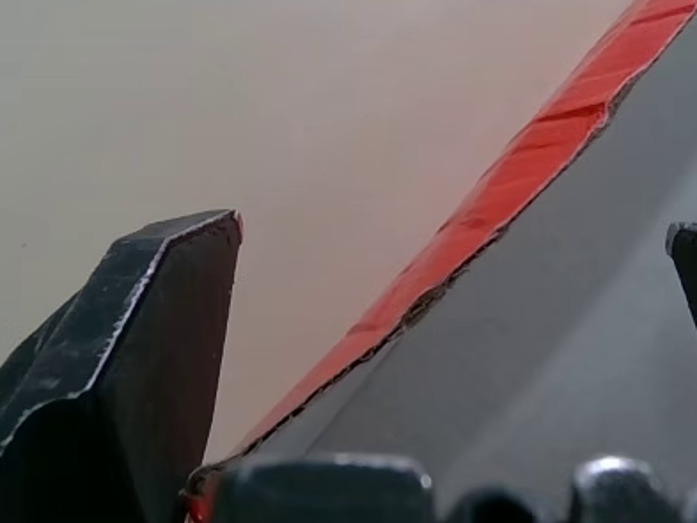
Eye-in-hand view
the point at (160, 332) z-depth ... 7.1 centimeters.
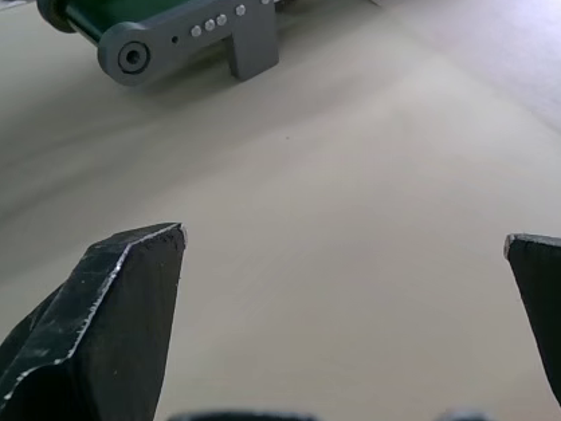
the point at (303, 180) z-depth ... 30.8 centimeters.
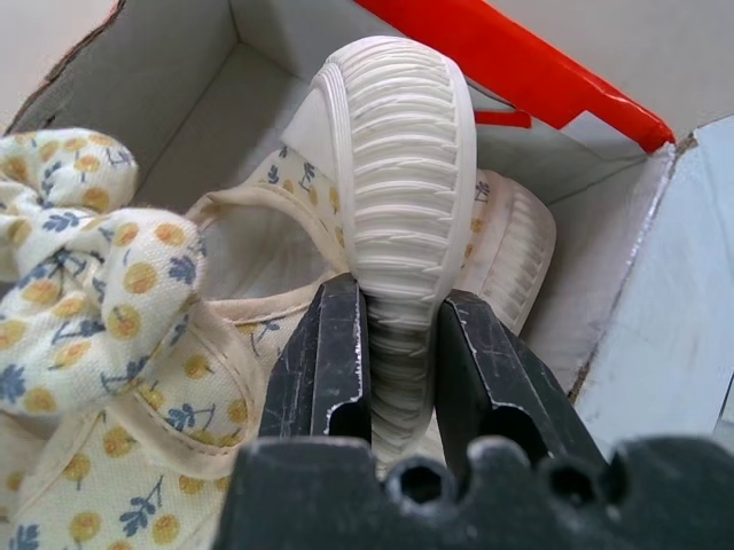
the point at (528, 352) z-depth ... 7.0 centimeters.
